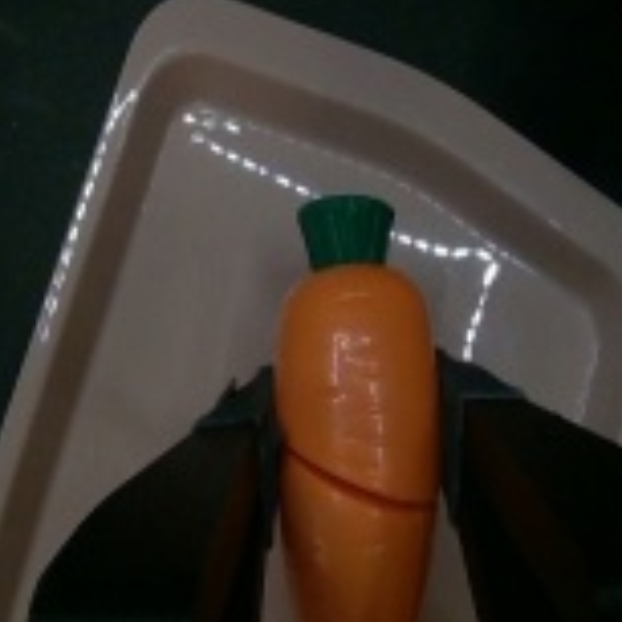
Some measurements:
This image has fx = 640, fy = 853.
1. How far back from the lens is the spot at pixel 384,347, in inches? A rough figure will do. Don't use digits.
Five inches.
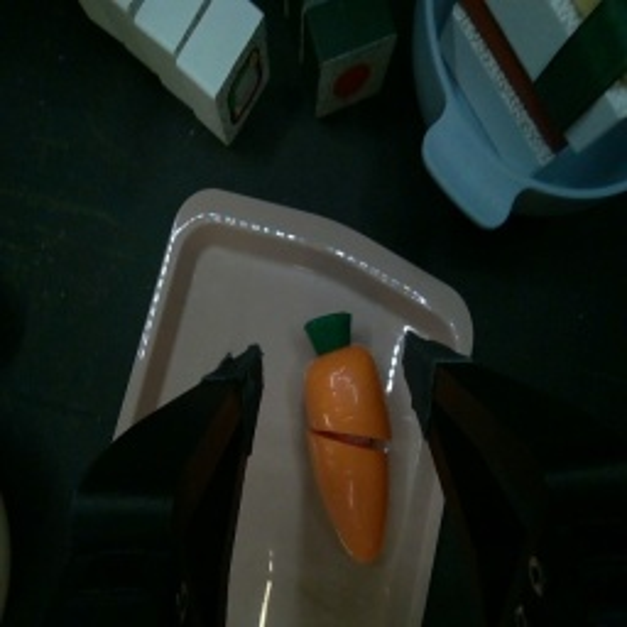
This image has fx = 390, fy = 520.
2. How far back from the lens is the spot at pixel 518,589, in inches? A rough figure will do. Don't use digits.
Three inches.
